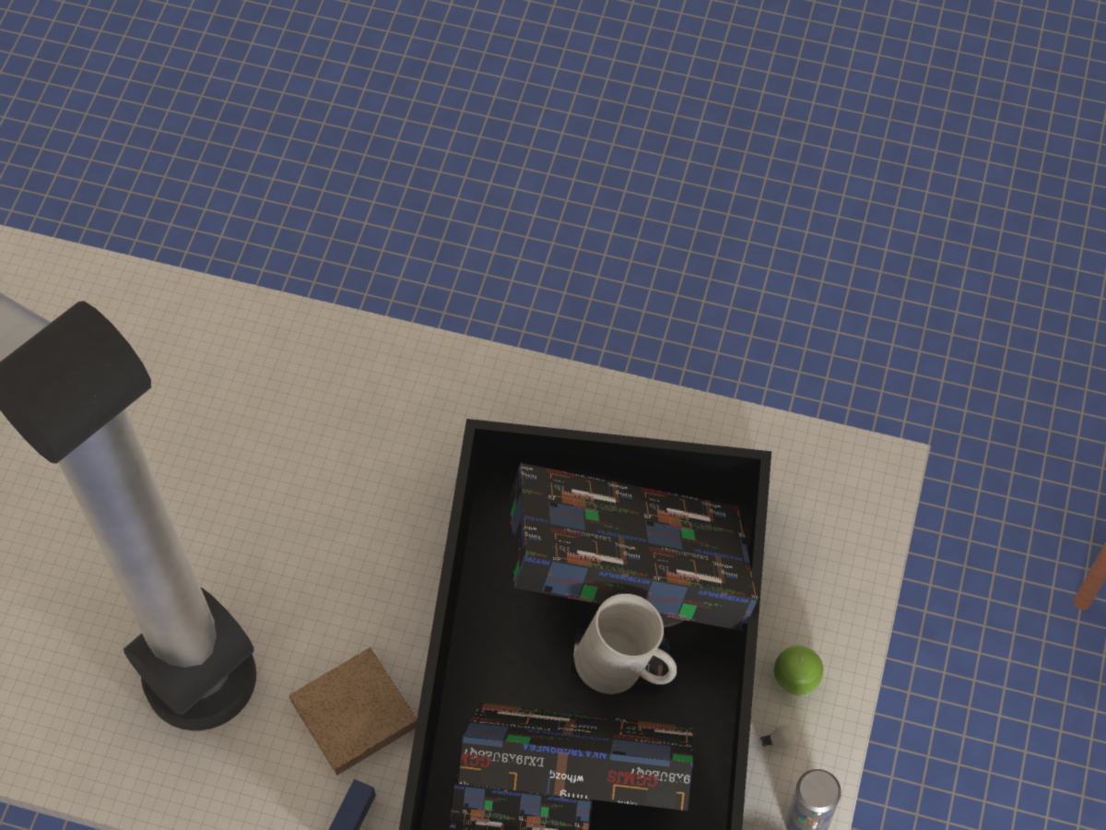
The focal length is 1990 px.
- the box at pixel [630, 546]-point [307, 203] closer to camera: The box at pixel [630, 546].
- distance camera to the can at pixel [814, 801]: 2.3m.
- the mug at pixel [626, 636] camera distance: 2.5m.
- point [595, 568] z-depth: 2.4m.
